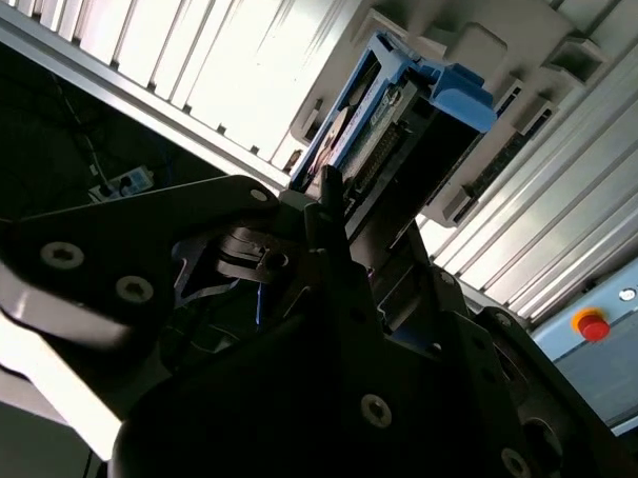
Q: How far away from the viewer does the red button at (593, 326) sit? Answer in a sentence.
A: The camera is 45.5 cm from the red button at (593, 326).
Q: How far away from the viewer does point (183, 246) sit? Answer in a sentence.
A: The camera is 9.1 cm from point (183, 246).
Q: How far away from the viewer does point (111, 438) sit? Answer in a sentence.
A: The camera is 6.5 cm from point (111, 438).
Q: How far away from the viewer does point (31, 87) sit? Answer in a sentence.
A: The camera is 124.0 cm from point (31, 87).
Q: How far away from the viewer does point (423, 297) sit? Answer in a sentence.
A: The camera is 11.9 cm from point (423, 297).
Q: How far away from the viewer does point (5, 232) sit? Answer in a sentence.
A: The camera is 6.9 cm from point (5, 232).
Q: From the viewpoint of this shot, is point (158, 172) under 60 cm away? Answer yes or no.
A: no
